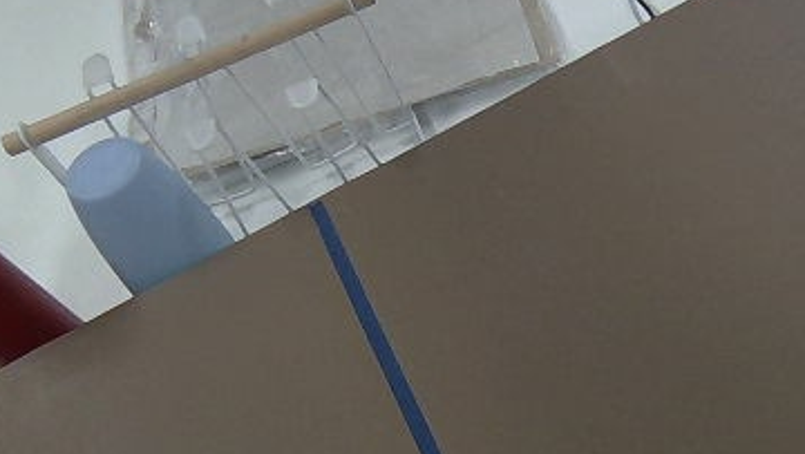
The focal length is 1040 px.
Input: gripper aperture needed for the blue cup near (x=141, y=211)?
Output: 2.6 in
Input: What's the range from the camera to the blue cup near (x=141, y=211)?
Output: About 25.4 in from the camera.
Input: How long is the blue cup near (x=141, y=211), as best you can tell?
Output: It measures roughly 3.7 in.
